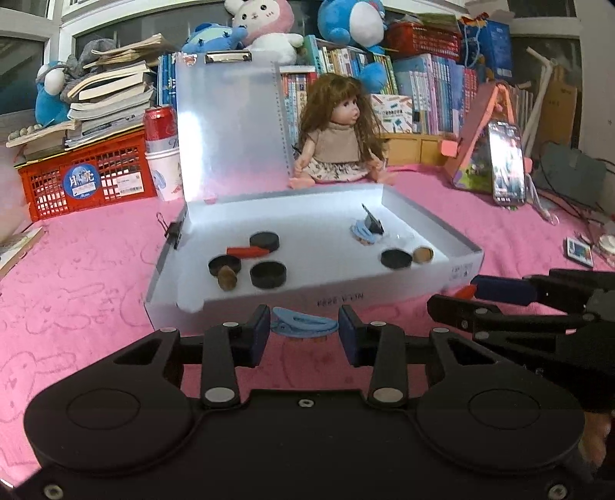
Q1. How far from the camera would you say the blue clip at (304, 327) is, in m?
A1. 0.147

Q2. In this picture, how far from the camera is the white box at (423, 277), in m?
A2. 0.227

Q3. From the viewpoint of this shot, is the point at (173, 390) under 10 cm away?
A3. yep

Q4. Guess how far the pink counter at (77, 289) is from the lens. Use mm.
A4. 245

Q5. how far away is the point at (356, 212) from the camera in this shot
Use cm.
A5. 40.8

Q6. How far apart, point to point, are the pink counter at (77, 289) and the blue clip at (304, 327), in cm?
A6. 27.5

